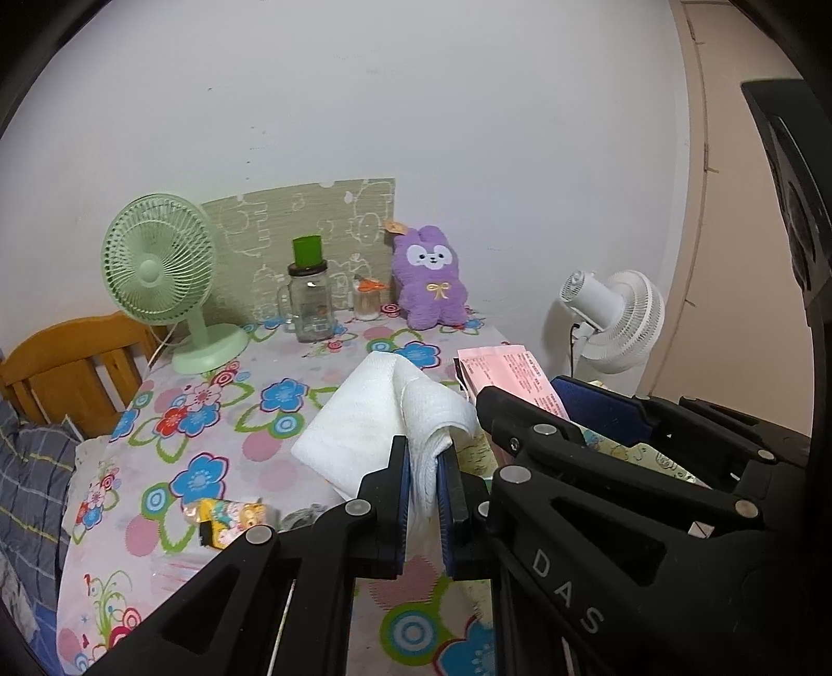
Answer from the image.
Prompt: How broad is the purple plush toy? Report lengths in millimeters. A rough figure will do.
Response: Roughly 125 millimeters.

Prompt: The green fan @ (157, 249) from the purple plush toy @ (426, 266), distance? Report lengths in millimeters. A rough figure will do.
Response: Roughly 474 millimeters.

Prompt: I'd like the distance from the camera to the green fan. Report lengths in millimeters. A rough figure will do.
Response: Roughly 320 millimeters.

